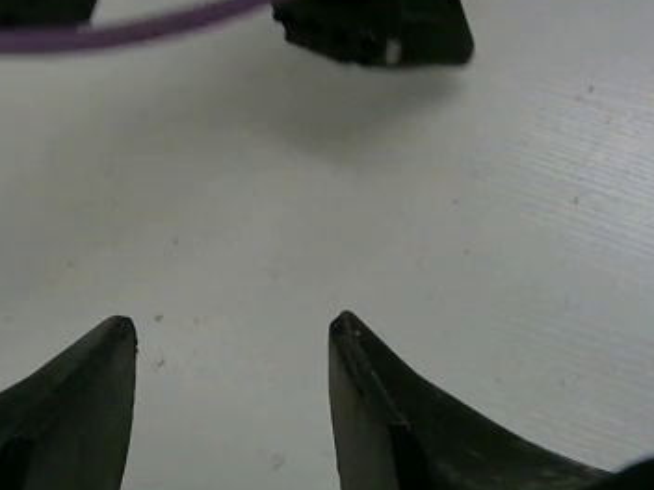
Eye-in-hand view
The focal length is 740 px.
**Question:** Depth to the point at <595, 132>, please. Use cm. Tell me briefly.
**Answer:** 38.9 cm from the camera.

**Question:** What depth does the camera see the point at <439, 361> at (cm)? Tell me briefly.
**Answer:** 39.5 cm.

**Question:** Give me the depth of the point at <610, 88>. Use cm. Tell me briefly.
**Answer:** Roughly 38.9 cm.

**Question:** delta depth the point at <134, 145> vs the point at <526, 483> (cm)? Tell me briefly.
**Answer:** Something like 37.8 cm.

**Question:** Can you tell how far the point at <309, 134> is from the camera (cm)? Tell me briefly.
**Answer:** Around 42.2 cm.

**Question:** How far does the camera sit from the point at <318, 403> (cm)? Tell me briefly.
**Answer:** I'd say 40.7 cm.

